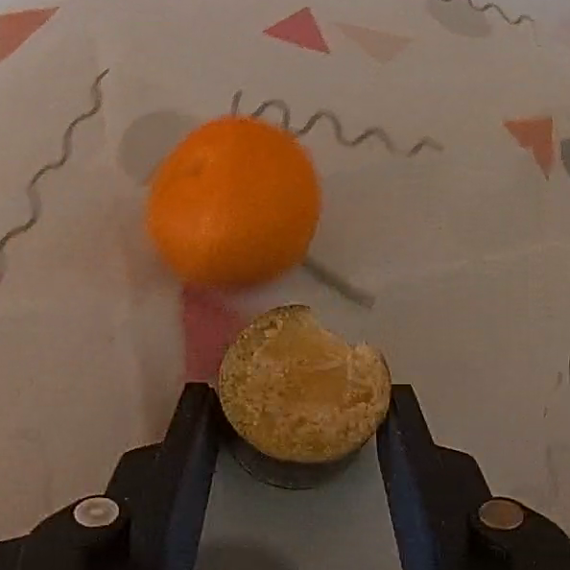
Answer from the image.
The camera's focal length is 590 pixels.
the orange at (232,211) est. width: 1.5 inches
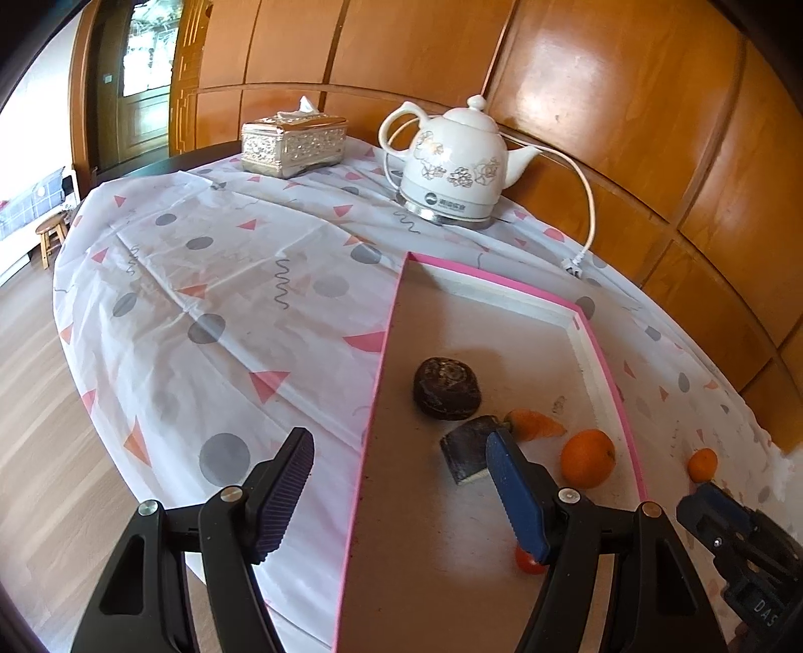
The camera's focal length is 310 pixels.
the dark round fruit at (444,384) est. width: 1.6 inches
